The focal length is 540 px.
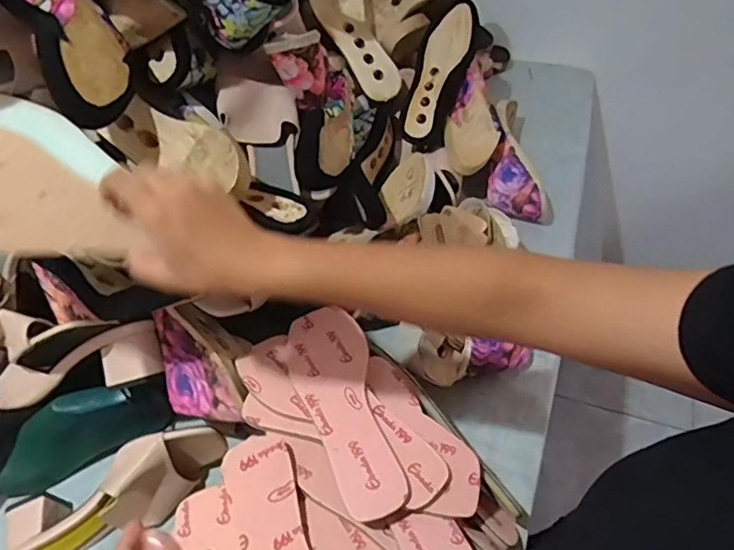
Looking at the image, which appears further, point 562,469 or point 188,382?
point 562,469

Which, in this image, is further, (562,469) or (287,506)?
(562,469)

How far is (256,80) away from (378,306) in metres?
0.380

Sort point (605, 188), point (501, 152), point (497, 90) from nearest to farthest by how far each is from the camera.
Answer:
point (501, 152)
point (497, 90)
point (605, 188)

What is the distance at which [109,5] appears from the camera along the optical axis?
545 millimetres

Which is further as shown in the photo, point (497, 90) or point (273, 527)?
point (497, 90)

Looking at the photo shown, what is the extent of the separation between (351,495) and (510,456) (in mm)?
216

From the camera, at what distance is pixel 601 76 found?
100.8 cm

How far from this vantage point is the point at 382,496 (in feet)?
1.536

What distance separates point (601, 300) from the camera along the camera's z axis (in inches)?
13.01

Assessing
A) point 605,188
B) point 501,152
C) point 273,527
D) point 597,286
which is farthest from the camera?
point 605,188

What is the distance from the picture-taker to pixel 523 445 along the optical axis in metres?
0.600

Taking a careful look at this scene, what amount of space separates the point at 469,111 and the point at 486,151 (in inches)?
2.59

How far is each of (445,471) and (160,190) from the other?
34.5cm

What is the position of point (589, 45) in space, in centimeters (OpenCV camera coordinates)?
(40.2, -41.4, 94.3)

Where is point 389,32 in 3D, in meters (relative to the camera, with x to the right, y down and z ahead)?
(0.037, -0.394, 0.865)

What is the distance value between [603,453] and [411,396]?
0.774 meters

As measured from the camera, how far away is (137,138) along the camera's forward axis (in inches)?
21.58

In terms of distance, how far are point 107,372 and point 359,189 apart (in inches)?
13.23

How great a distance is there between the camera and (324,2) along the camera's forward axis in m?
0.814

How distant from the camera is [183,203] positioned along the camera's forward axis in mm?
381

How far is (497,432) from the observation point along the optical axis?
611 mm

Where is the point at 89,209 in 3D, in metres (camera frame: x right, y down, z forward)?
(-0.205, -0.049, 0.409)
